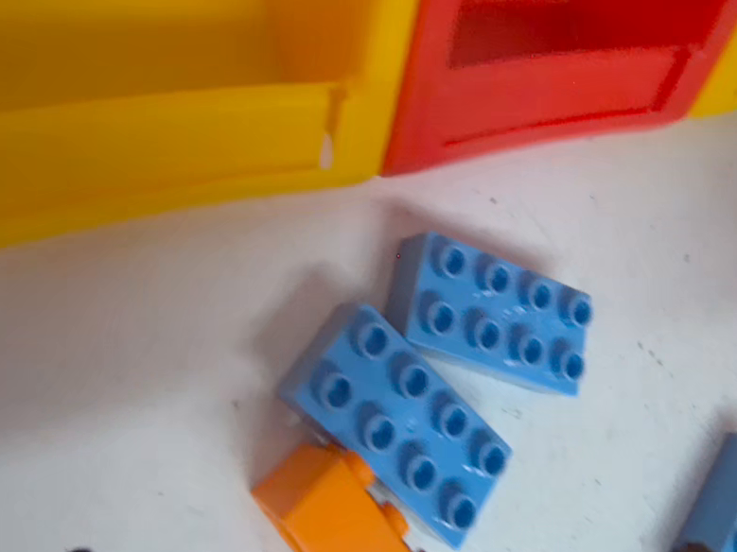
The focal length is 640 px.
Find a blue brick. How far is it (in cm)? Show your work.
Pixel: (360, 384)
Edge pixels: (314, 342), (488, 494)
Size in the image = sqrt((488 - 314)^2 + (494 - 342)^2) = 231 px
Physical size ≈ 6.5 cm
Distance = focal length * physical size / size in the image = 640 * 6.5 / 231 = 18.0 cm
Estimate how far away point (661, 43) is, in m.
0.217
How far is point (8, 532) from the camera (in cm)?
14.9
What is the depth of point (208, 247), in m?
0.178
